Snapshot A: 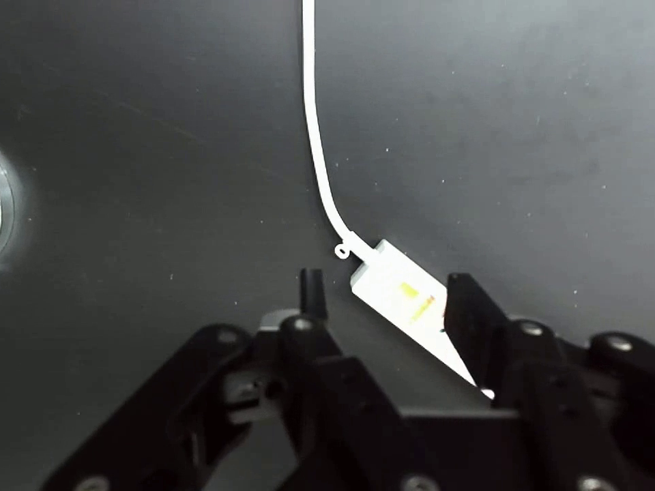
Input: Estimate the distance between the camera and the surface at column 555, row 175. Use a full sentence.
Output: The distance from the camera to the surface at column 555, row 175 comes out to 447 mm.
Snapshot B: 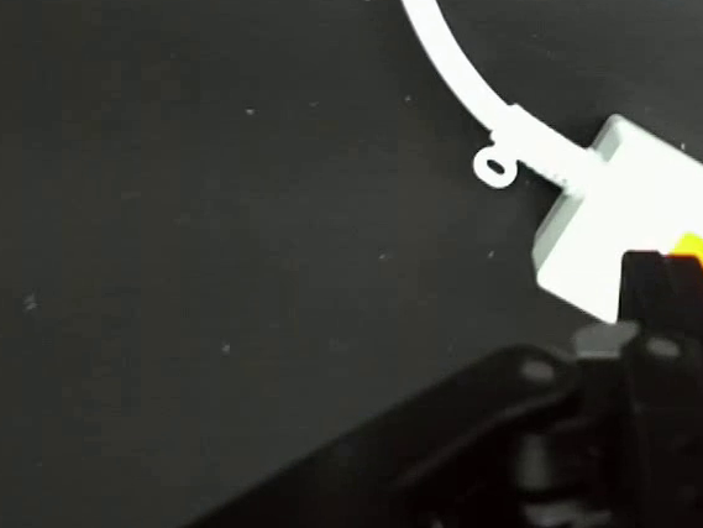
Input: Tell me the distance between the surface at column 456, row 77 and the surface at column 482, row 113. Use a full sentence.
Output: The direct distance between the surface at column 456, row 77 and the surface at column 482, row 113 works out to 13 mm.
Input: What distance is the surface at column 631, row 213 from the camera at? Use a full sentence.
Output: Seen from the camera, the surface at column 631, row 213 lies at a depth of 269 mm.
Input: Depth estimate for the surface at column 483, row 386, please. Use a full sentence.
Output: As far as I can tell, the surface at column 483, row 386 is 117 mm from the camera.
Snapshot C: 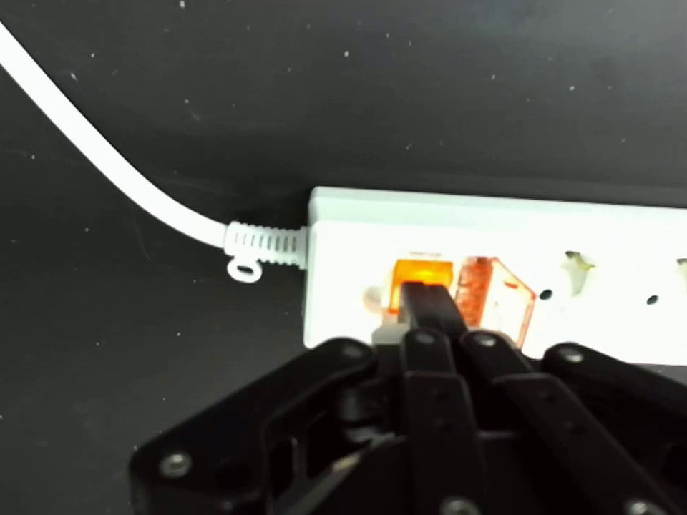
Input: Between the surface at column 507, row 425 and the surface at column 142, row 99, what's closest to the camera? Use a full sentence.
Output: In the depth comparison of the surface at column 507, row 425 and the surface at column 142, row 99, the closer one is the surface at column 507, row 425.
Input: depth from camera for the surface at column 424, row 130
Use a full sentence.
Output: The image puts the surface at column 424, row 130 at a depth of 194 mm.
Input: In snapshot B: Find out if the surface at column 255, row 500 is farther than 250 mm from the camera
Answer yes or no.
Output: no
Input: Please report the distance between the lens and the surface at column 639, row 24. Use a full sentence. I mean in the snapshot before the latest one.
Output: The surface at column 639, row 24 is at a depth of 257 mm.
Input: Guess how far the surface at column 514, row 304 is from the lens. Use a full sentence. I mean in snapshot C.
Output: The camera depth at the surface at column 514, row 304 is 183 mm.
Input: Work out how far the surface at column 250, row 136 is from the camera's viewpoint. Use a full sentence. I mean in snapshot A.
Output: Looking through the camera, the surface at column 250, row 136 is about 440 mm away.
